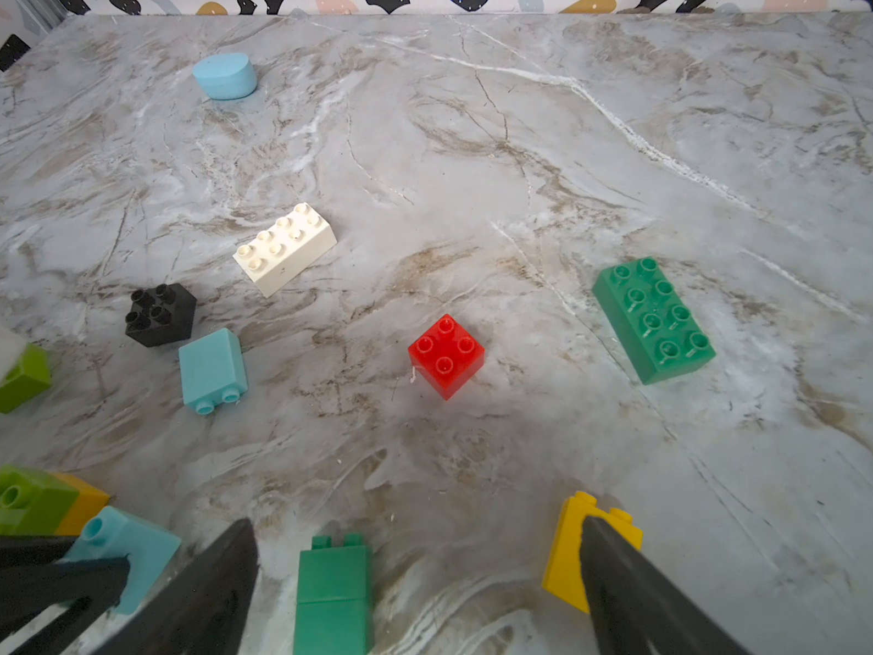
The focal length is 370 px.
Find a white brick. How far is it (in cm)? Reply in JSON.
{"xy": [287, 248], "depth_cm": 25.5}
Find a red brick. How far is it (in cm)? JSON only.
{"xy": [445, 354], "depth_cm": 20.7}
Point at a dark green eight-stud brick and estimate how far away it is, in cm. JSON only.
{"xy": [654, 320], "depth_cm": 20.0}
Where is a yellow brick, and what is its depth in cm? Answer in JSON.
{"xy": [565, 547], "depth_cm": 16.3}
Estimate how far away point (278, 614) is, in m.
0.176
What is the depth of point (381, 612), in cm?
17.2
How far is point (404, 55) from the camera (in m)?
0.386
